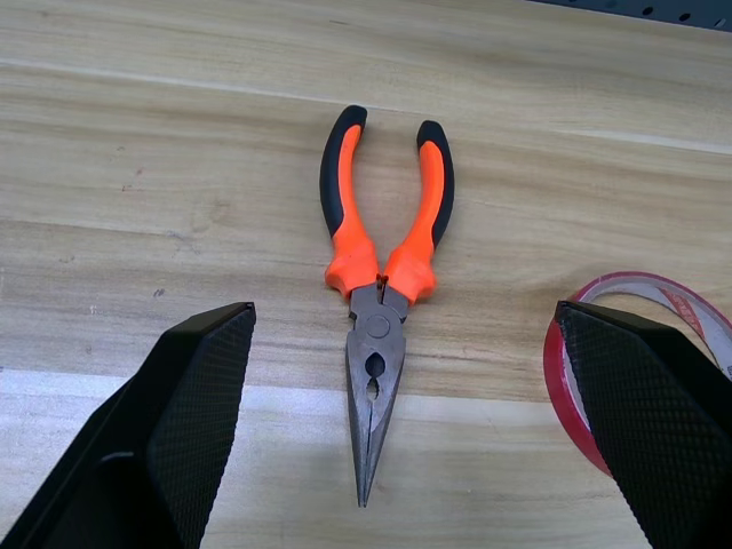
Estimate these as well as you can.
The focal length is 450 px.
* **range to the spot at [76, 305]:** 174 millimeters
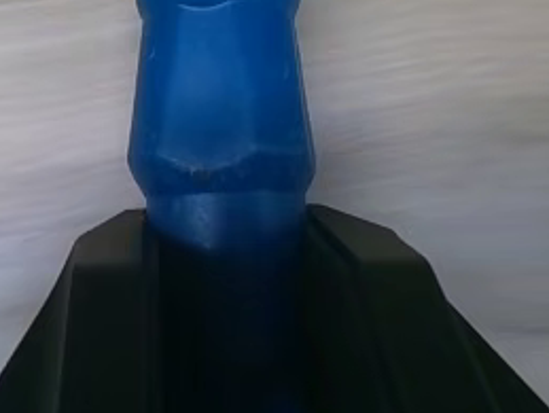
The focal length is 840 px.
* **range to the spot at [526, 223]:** 107 millimeters
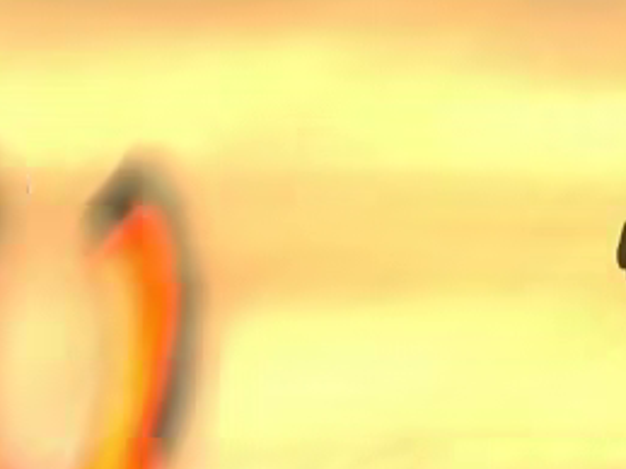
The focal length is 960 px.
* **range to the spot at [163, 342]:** 197 millimeters
